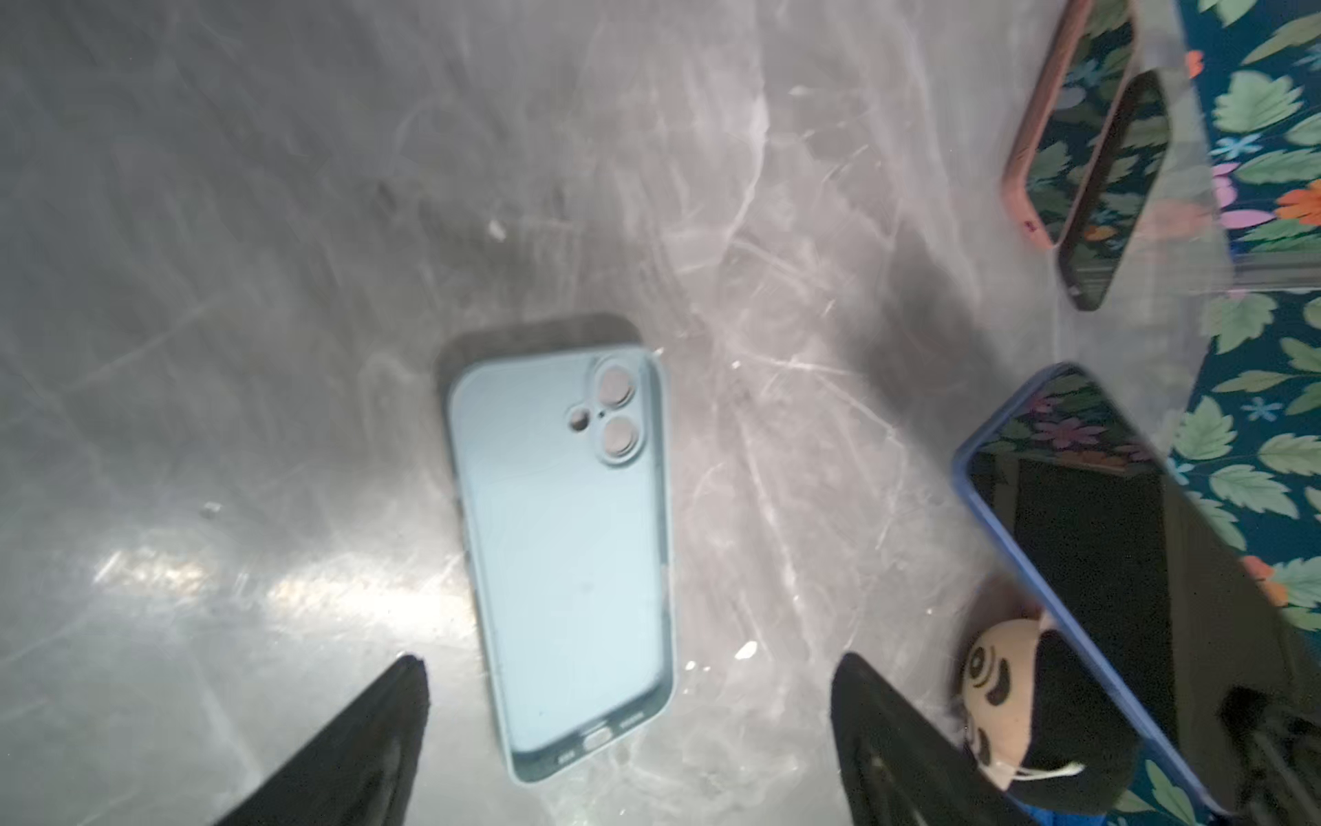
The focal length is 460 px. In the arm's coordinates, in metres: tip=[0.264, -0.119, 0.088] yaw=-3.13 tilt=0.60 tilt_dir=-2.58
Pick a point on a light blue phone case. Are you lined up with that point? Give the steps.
Light blue phone case: pixel (566, 509)
Going straight down, the gripper lands at: (514, 540)
Error right in the picture ≈ 0.019 m
Error up in the picture ≈ 0.008 m
Picture right, in the arm's axes = (cos(yaw), sin(yaw)) = (cos(-3.13), sin(-3.13)) = (-1.000, -0.012)
Picture up, in the arm's axes = (-sin(yaw), cos(yaw)) = (0.012, -1.000)
Move = error right × picture right + error up × picture up = 0.019 × (-1.000, -0.012) + 0.008 × (0.012, -1.000) = (-0.019, -0.008) m
Target = tip + move = (0.264, -0.119) + (-0.019, -0.008) = (0.245, -0.127) m
Distance to move = √((-0.019)² + (-0.008)²) = 0.021 m
Lined up (within 0.02 m)? 0.021 ≥ 0.02, so no
